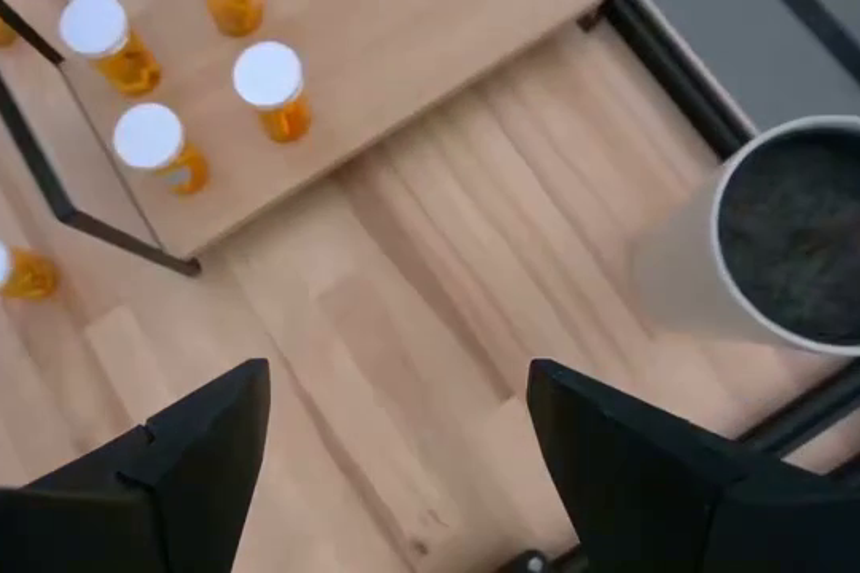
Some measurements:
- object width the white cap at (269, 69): 4.5 cm
